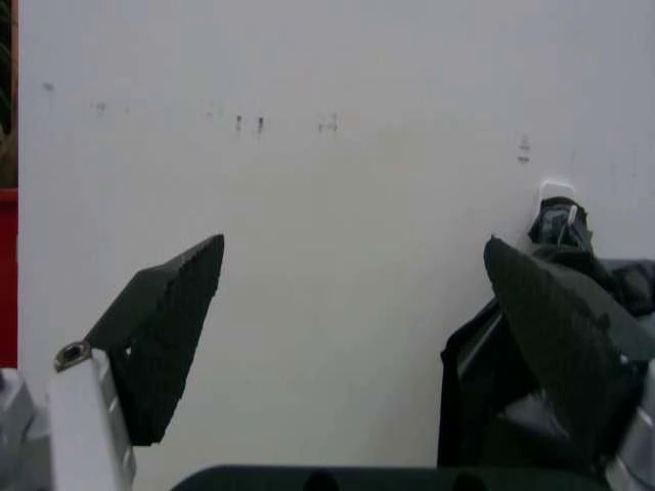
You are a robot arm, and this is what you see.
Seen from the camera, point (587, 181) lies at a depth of 47.3 cm.
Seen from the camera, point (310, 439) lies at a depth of 48.0 cm.
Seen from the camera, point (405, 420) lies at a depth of 48.3 cm.
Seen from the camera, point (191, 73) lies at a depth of 45.2 cm.
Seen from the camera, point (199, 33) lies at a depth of 45.0 cm.
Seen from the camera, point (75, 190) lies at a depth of 45.3 cm.
